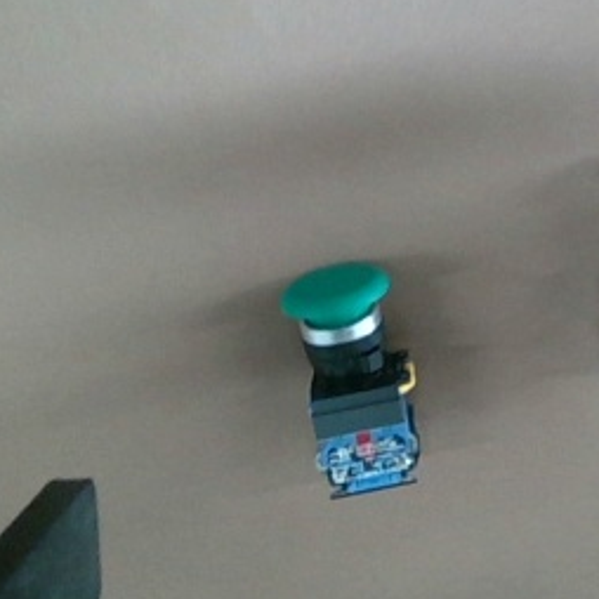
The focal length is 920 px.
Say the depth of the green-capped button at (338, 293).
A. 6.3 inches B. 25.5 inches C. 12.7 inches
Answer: C. 12.7 inches
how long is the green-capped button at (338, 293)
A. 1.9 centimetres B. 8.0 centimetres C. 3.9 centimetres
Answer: C. 3.9 centimetres
